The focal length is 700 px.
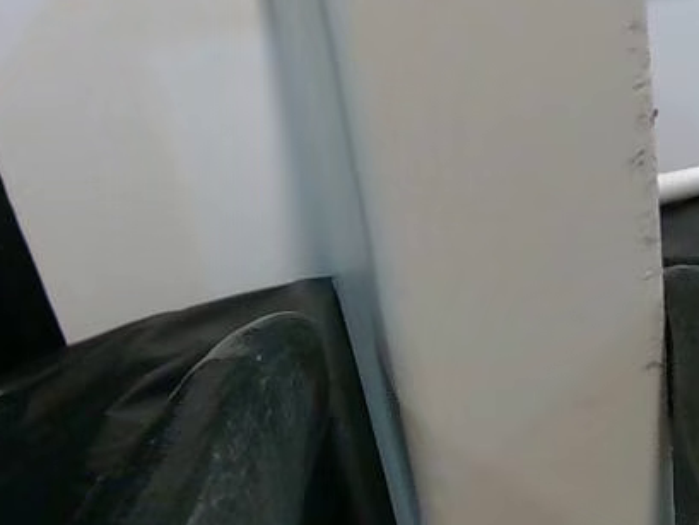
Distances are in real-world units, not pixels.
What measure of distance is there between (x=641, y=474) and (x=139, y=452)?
0.206 ft

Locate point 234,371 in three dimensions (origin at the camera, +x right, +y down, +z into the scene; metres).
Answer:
(-0.013, 0.012, 0.081)

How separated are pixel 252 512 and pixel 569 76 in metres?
0.06

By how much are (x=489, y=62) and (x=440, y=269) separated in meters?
0.02

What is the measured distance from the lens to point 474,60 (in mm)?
76

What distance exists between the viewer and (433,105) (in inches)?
3.04

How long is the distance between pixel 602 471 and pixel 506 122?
0.155ft

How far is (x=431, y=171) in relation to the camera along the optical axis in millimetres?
79

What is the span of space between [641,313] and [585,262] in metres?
0.01

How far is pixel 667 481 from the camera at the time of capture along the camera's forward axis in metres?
0.09

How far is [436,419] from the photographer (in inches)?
3.41

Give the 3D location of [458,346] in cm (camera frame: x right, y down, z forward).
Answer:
(1.3, 1.0, 8.4)

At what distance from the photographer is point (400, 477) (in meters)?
0.10

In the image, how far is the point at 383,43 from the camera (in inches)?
2.98

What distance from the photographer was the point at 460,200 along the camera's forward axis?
0.08m

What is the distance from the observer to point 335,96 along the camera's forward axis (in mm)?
82

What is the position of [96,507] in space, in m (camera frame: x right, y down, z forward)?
(-0.022, 0.022, 0.065)
